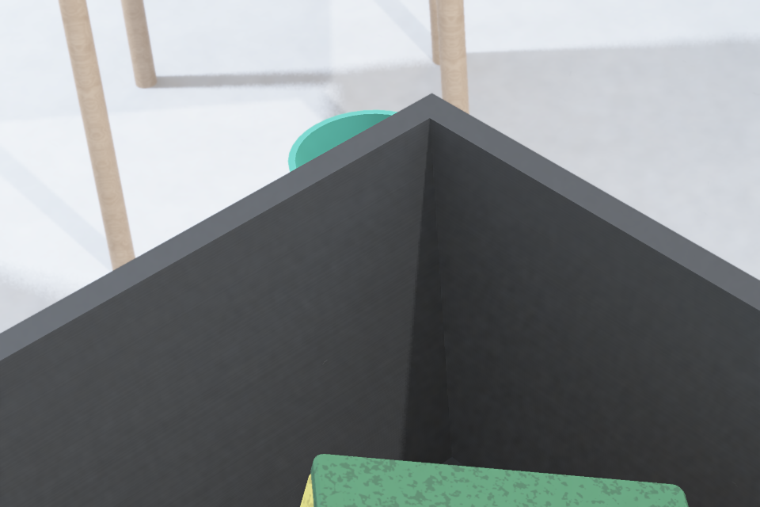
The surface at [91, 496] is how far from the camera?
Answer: 0.646 m
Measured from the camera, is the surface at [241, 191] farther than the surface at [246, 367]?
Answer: Yes
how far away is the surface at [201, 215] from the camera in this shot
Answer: 2.227 m
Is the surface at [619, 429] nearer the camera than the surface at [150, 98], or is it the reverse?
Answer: The surface at [619, 429]
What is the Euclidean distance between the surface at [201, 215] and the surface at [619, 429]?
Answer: 1.582 m
